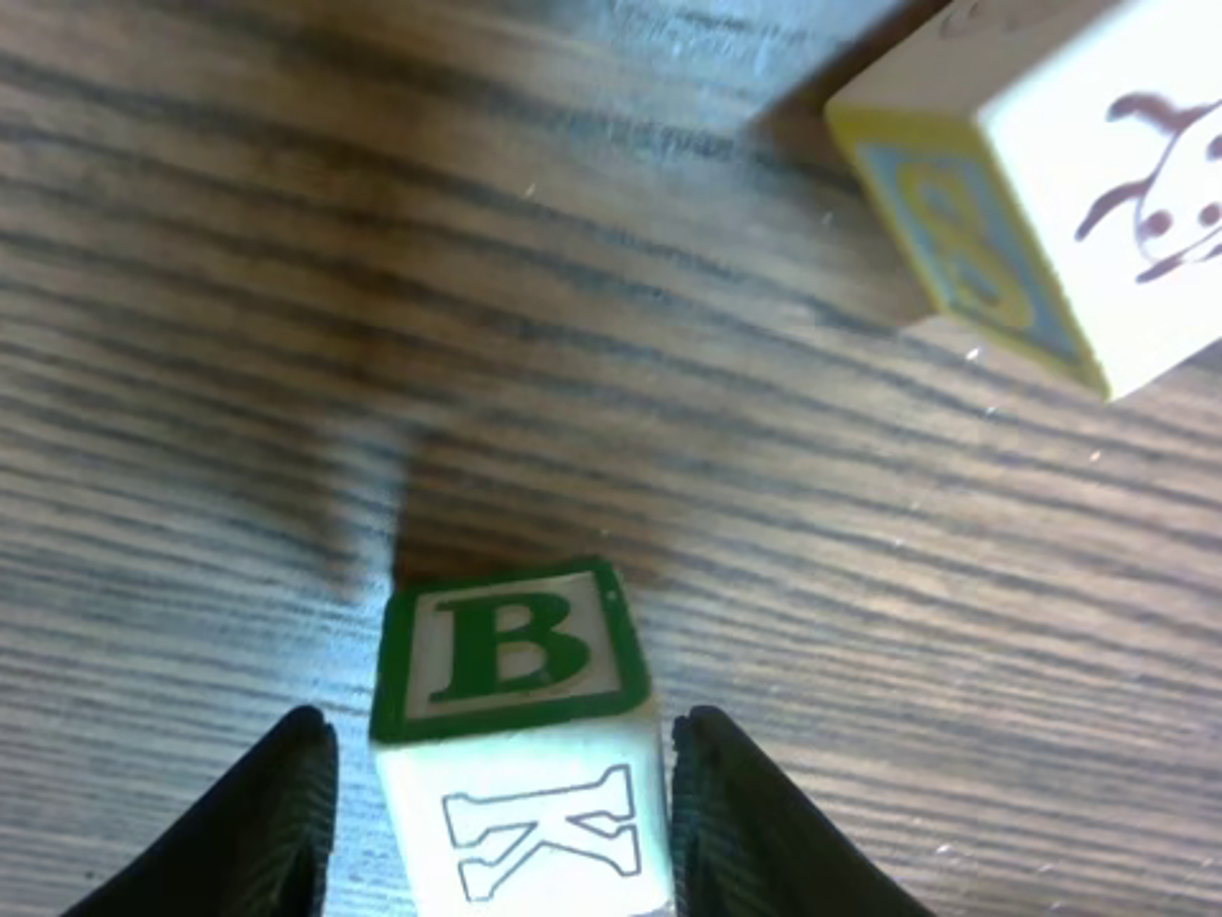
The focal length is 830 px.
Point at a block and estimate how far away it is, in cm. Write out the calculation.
Location: (515, 717)
Edge pixels: (379, 759), (658, 734)
Span in the image = √((658 - 379)² + (759 - 734)²) = 280 px
True span ≈ 2.8 cm
Depth = focal length · true span / span in the image = 830 · 2.8 / 280 = 8.3 cm
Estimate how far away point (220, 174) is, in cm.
8.8
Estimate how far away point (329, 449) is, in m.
0.102
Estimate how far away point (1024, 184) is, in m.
0.061
